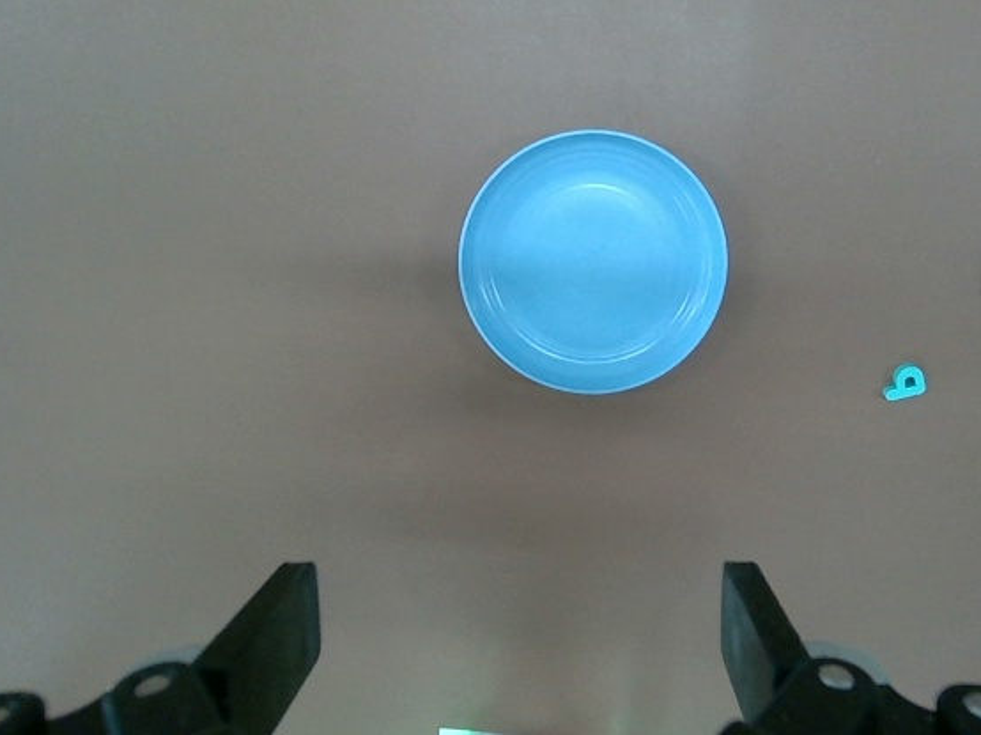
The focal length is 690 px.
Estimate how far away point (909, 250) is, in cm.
52.0
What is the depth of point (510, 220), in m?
0.511
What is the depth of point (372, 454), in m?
0.570
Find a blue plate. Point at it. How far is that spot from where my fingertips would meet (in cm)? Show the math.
Where the fingertips would meet: pixel (522, 577), depth: about 16.4 cm
Blue plate: pixel (592, 264), depth: about 52.2 cm
Ahead = object depth - fingertip depth = 52.2 - 16.4 = 35.8 cm
Right of the fingertips: about 3.1 cm
Down from the fingertips: about -10.2 cm
Total distance = sqrt(ahead^2 + right^2 + down^2) = sqrt(35.8^2 + 3.1^2 + (-10.2)^2) = 37.4 cm
